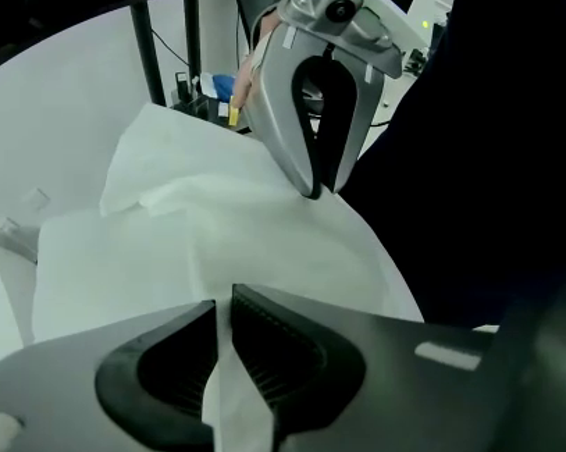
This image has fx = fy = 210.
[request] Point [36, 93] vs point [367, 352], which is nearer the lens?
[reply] Point [367, 352].
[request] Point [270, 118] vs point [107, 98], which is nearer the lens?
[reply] Point [270, 118].
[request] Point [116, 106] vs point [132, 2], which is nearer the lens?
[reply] Point [132, 2].
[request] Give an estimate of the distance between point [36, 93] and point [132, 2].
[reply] 520 mm.
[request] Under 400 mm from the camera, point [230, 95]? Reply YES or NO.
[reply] NO.
